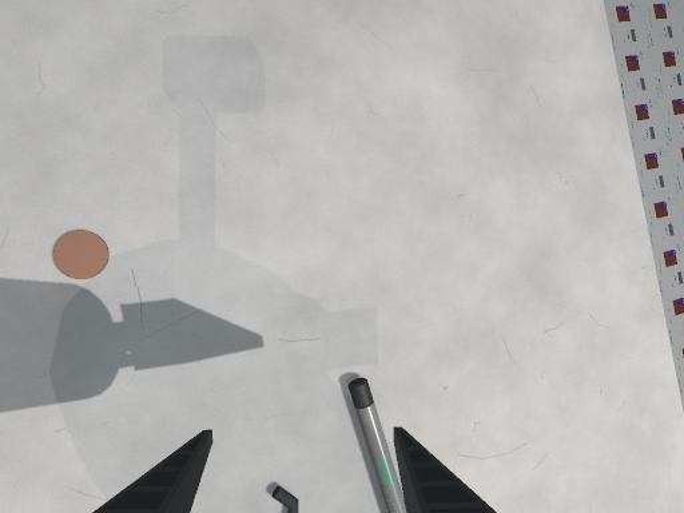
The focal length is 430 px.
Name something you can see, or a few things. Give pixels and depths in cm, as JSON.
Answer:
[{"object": "coin", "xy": [80, 254], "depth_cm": 20.4}, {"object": "marker", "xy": [377, 445], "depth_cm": 23.1}]

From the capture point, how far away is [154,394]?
0.213 m

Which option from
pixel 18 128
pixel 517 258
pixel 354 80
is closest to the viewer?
pixel 18 128

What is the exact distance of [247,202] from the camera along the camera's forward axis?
8.97 inches

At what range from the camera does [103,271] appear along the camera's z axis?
0.208 meters

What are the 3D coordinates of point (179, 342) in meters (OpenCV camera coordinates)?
(-0.082, 0.044, 0.216)

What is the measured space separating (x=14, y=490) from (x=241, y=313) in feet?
0.418

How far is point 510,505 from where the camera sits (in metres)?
0.264

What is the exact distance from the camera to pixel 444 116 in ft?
0.856

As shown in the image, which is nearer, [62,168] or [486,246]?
[62,168]

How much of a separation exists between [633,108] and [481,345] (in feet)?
5.462

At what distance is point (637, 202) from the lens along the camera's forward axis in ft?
0.980

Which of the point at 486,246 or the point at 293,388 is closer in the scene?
the point at 293,388

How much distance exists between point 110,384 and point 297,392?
92 millimetres

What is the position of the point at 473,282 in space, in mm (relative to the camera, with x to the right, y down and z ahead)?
(81, 16, 262)

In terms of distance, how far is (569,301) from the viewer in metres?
0.281

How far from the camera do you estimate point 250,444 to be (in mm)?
224

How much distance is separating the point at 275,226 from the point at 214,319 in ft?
0.192
